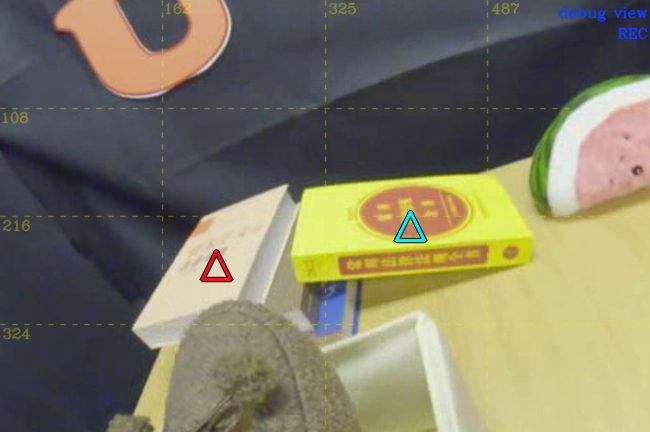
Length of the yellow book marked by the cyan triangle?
263 millimeters.

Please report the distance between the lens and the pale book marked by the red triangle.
586 millimeters.

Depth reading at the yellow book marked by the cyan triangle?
516 millimeters.

